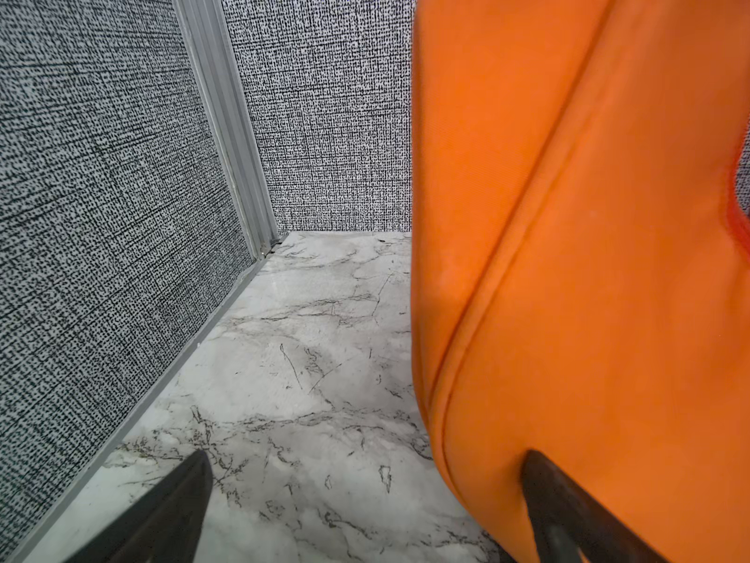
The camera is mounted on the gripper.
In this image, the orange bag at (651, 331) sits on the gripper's right.
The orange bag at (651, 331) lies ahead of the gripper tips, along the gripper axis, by 2.0 cm.
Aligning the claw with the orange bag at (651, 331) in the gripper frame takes 9.1 cm right and 3.2 cm up.
